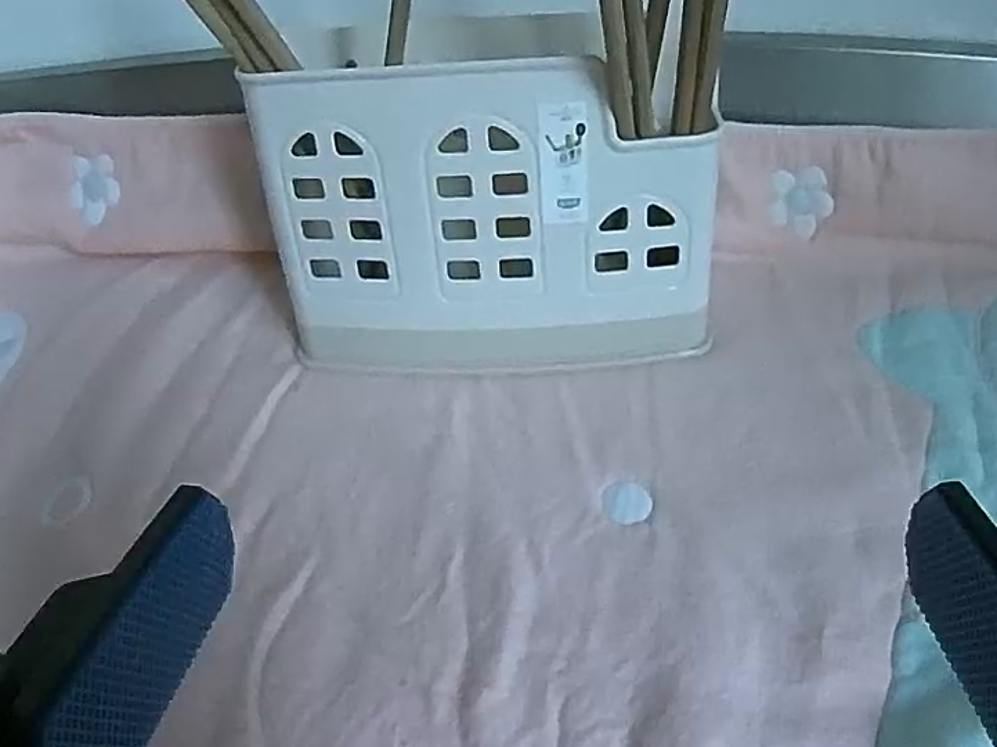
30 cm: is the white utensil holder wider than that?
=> nope
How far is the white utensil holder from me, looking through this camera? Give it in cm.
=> 34.4 cm
